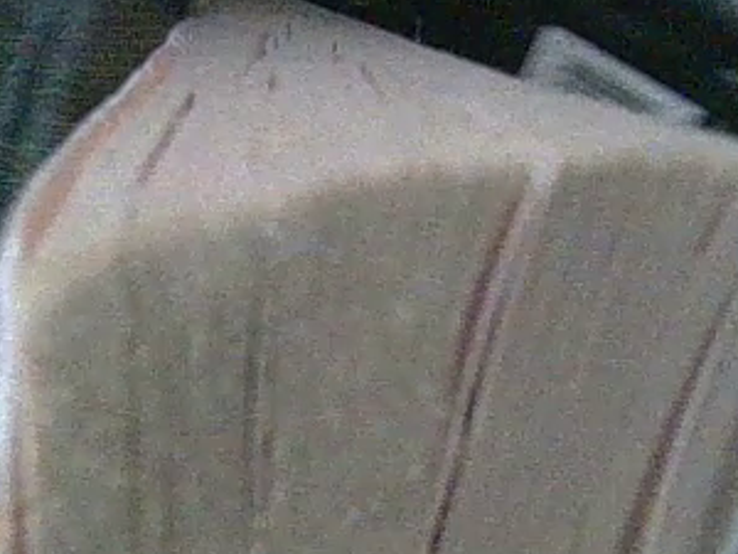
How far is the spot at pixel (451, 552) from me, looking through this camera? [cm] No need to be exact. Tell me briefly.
Roughly 6 cm.
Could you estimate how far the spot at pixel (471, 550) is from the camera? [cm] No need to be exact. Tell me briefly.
The spot at pixel (471, 550) sits about 6 cm away.
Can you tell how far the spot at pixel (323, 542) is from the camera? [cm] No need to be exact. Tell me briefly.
5 cm, roughly.
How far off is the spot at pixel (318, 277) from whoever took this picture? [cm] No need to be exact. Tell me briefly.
It's about 5 cm away.
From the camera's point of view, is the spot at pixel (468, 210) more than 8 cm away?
nope
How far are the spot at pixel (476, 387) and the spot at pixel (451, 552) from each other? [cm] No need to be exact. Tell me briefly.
The distance is about 1 cm.
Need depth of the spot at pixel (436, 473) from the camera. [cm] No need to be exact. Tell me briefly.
About 6 cm from the camera.
